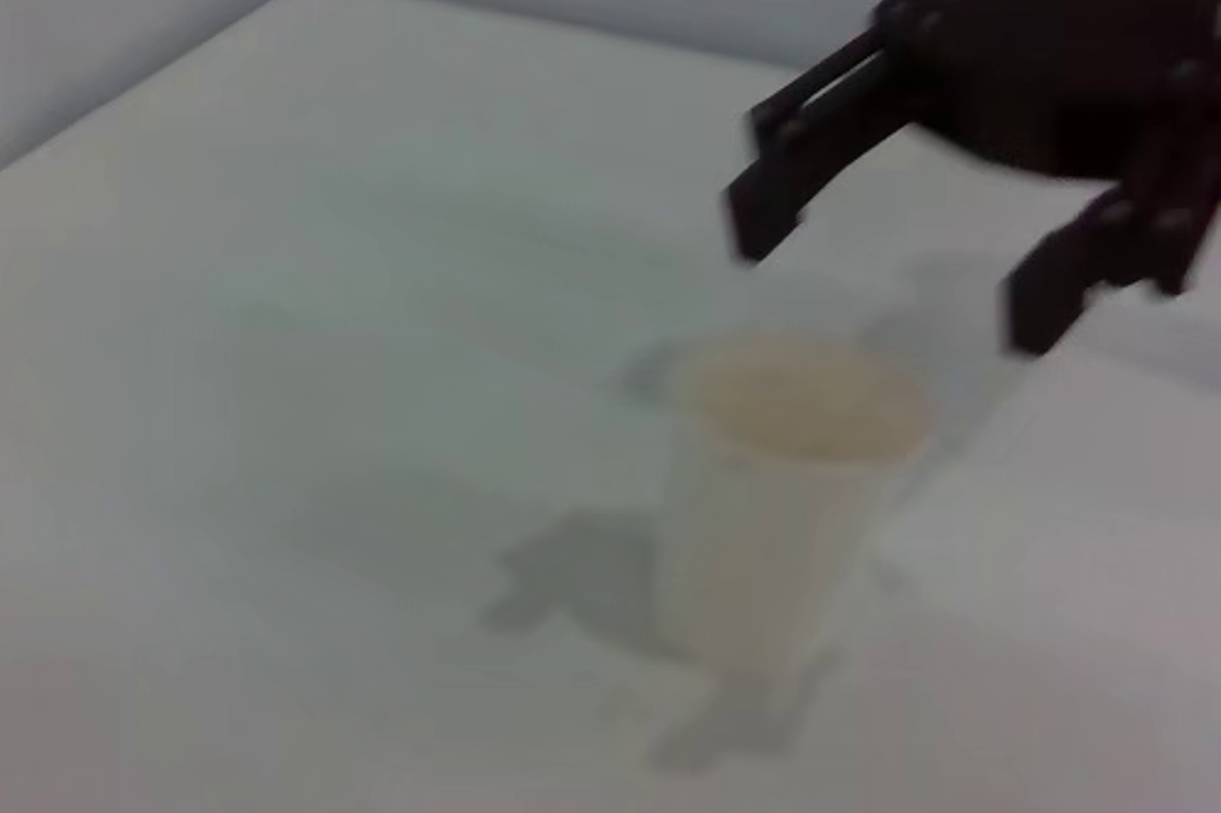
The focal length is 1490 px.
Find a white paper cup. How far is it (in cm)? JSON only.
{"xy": [797, 431], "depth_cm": 43.8}
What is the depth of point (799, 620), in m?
0.43
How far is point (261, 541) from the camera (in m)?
0.47
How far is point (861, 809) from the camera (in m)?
0.40
